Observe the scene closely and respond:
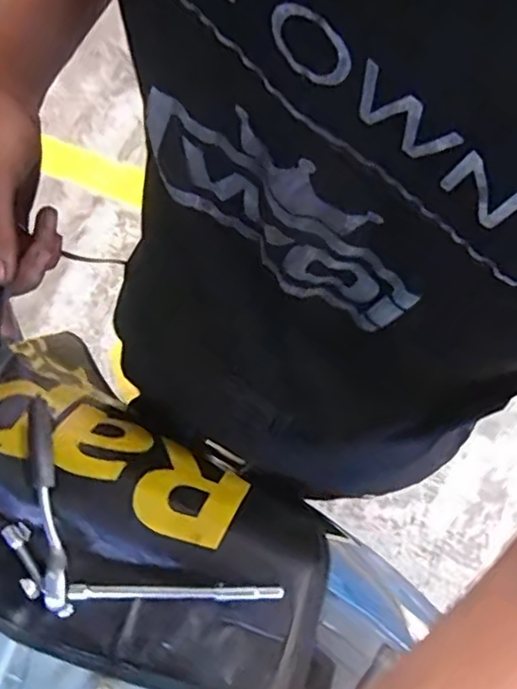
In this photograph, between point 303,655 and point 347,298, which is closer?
point 347,298

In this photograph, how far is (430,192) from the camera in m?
0.258

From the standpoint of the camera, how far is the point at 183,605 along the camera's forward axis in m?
0.592

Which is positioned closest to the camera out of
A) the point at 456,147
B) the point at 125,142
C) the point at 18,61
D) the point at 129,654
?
the point at 456,147

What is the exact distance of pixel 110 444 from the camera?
0.662 metres

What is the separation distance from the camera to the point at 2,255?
1.227 ft

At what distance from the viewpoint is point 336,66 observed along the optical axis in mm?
241

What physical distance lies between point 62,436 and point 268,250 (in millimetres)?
385

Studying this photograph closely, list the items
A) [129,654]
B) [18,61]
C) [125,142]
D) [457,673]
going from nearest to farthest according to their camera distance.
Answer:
[457,673]
[18,61]
[129,654]
[125,142]

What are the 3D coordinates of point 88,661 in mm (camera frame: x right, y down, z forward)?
(-157, 292, 560)

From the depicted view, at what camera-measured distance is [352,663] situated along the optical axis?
0.595 metres

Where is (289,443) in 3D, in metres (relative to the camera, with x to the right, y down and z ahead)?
(0.024, 0.079, 0.515)

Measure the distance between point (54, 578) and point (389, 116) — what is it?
511 millimetres

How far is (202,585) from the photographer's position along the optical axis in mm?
587

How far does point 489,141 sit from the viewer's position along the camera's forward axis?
237 millimetres

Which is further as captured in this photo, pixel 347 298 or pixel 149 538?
pixel 149 538

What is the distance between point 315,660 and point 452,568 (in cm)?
88.4

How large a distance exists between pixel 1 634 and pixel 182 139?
0.478m

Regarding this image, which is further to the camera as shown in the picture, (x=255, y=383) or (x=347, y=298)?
(x=255, y=383)

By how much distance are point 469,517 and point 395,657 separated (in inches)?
34.13

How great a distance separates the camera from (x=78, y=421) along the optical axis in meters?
0.657

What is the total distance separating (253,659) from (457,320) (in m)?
0.400

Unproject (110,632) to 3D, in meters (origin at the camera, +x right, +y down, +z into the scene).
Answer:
(-0.138, 0.269, 0.575)
